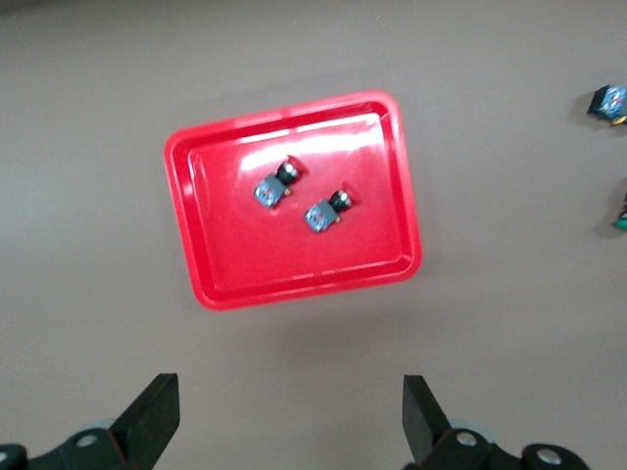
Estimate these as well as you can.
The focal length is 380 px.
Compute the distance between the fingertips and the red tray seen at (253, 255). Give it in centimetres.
41.5 cm away.
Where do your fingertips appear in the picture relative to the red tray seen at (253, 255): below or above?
In the picture, the fingertips are below the red tray seen at (253, 255).
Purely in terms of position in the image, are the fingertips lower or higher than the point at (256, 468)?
In the image, the fingertips appear higher than the point at (256, 468).
